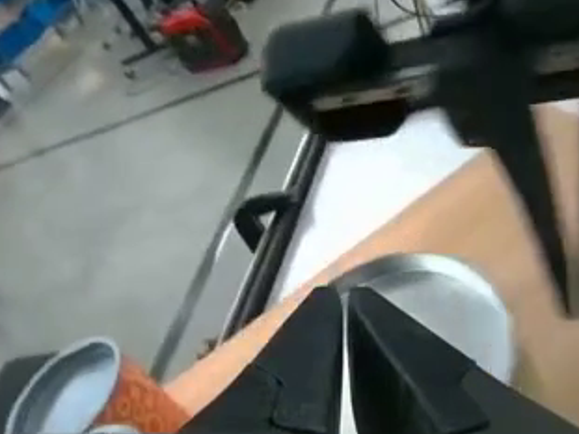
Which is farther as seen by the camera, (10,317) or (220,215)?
(10,317)

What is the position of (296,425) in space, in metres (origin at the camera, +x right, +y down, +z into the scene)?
(0.001, 0.021, 0.060)

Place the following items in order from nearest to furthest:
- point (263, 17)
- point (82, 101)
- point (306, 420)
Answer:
1. point (306, 420)
2. point (263, 17)
3. point (82, 101)

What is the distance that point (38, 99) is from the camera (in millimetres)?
5384

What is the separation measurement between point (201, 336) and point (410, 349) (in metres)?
2.01

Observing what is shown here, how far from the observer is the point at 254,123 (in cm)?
294.7

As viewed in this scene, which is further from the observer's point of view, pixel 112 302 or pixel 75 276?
pixel 75 276

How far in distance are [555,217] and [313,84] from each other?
85 millimetres

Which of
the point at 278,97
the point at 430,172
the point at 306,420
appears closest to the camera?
the point at 306,420

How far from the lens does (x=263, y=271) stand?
1.964ft

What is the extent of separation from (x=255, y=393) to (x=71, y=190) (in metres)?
3.70

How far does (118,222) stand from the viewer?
2.93 metres

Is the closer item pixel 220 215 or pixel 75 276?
pixel 220 215

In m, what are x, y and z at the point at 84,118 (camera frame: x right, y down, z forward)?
(-1.491, -0.719, 4.374)

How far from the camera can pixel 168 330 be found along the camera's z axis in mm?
2141

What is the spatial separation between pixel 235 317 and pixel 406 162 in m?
0.24

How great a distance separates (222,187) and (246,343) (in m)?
2.36

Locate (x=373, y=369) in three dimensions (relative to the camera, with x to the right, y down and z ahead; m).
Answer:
(0.011, 0.021, 0.082)

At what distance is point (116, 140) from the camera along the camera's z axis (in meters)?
3.73

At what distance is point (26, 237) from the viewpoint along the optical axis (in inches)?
132.68

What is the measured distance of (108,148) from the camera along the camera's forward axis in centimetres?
371.0

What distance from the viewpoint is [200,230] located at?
251.1cm

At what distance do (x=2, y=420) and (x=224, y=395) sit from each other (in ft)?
8.18
